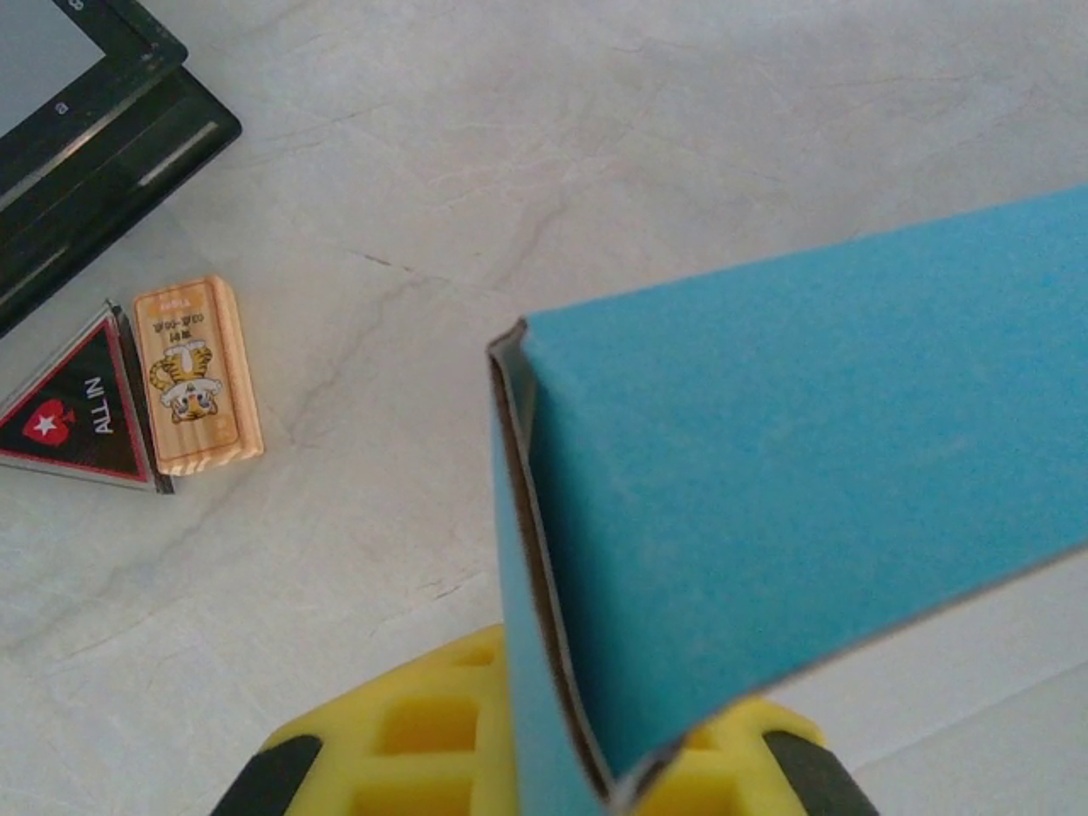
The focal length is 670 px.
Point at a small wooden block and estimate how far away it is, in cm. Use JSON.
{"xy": [206, 425], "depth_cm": 20.8}
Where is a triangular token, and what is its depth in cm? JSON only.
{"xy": [77, 420], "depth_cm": 21.5}
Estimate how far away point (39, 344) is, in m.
0.229
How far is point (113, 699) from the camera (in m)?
0.207
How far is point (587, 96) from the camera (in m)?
0.245
